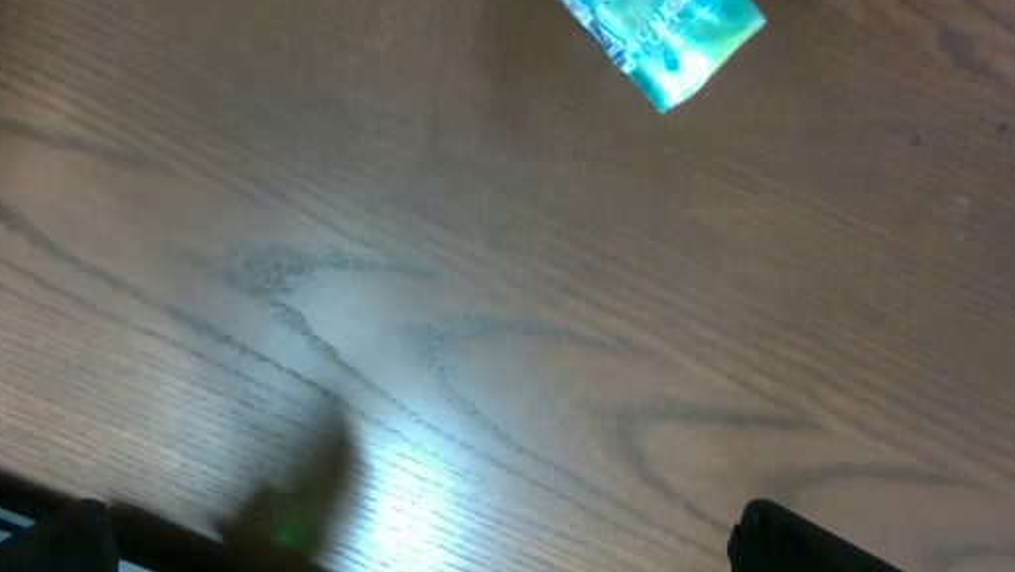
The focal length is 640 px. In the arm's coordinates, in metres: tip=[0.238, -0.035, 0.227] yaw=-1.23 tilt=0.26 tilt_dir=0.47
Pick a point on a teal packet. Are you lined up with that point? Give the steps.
Teal packet: pixel (669, 12)
Spot straight below the gripper: (428, 285)
Gap right in the picture ≈ 0.099 m
Gap up in the picture ≈ 0.125 m
Picture right, in the arm's axes = (cos(yaw), sin(yaw)) = (cos(-1.23), sin(-1.23)) = (0.334, -0.942)
Picture up, in the arm's axes = (-sin(yaw), cos(yaw)) = (0.942, 0.334)
Move = gap right × picture right + gap up × picture up = 0.099 × (0.334, -0.942) + 0.125 × (0.942, 0.334) = (0.151, -0.052) m
New position = tip + move = (0.238, -0.035) + (0.151, -0.052) = (0.389, -0.087) m
Distance to move = √(0.151² + (-0.052)²) = 0.160 m
Lined up (within 0.02 m)? 0.160 ≥ 0.02, so no
